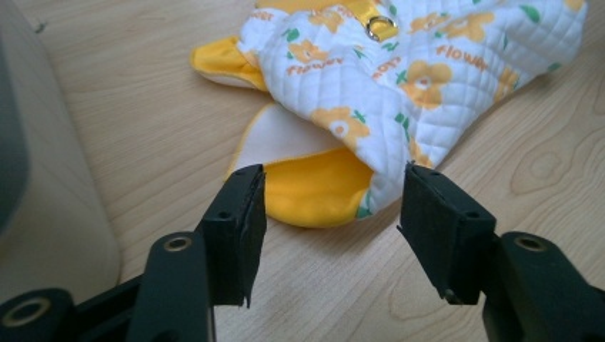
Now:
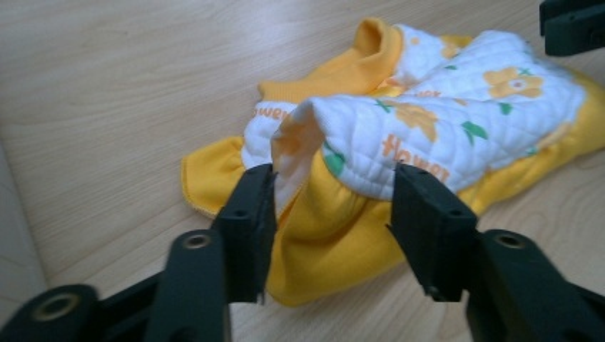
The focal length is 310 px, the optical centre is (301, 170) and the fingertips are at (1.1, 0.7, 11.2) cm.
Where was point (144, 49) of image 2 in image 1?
[179, 30]
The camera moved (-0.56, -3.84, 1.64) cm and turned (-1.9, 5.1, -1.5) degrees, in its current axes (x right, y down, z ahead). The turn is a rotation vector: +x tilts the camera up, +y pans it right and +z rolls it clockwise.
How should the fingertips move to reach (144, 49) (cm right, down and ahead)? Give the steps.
Match in image 1: (179, 30)
Lens distortion: small
With the camera's turn undone = (179, 30) rotated by (1.9, -5.1, 1.5) degrees = (148, 8)
Shift in y = 8 − 49 = -41 px
Pixels from centre = 8 − 170 = -162 px
Depth = (focal length × move down − pixels from centre × move ahead) / shift = (310 × (-3.84) − (-162) × 1.64) / (-41) = (-1190.4 − (-265.68)) / (-41) = -924.72 / (-41) = 22.6 cm
Right of the camera ≈ -11.6 cm
Down from the camera ≈ -8.9 cm
Offset = (right, down, depth) − fingertips = (-11.6, -8.9, 22.6) − (1.1, 0.7, 11.2) = (-12.7, -9.6, 11.4) cm
Between the fingers? no
